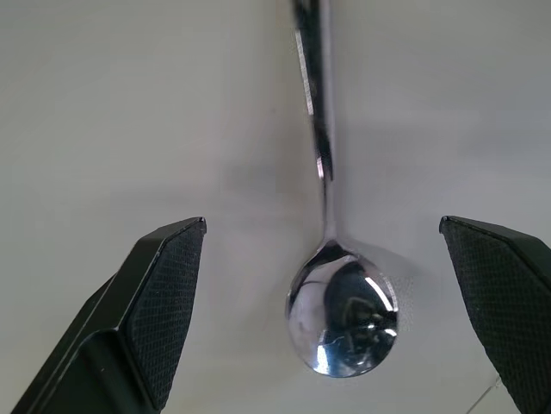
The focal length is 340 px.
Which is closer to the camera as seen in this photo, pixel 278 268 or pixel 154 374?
pixel 154 374

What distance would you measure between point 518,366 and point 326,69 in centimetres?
8.6

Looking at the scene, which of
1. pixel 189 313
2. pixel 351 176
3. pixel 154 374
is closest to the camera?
pixel 154 374

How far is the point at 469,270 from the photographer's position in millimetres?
88

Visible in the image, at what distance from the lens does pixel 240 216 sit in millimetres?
120

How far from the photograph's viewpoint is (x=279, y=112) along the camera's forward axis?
10.5 cm

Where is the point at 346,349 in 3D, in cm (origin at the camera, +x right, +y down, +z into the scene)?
(2.7, 5.0, 11.9)

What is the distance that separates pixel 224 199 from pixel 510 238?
0.268 ft

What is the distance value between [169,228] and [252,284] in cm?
5.1

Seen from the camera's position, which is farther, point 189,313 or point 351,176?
point 351,176

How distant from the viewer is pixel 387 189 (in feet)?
0.40

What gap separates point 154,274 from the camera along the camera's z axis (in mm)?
68

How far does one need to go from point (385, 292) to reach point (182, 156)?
84 millimetres

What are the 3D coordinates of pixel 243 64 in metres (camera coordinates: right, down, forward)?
(-0.008, -0.041, 0.097)

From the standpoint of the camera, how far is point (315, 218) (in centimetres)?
12.3

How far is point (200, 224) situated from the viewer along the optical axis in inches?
4.01

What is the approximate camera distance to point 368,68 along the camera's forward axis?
0.329 ft

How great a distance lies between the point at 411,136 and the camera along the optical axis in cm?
11.3

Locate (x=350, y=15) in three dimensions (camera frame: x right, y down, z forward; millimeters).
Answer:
(22, -53, 93)

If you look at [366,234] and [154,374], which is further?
[366,234]

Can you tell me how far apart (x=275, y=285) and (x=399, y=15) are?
0.10 metres

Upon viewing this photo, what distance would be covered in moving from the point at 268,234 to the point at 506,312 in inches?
2.91

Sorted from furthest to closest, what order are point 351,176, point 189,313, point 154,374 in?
1. point 351,176
2. point 189,313
3. point 154,374
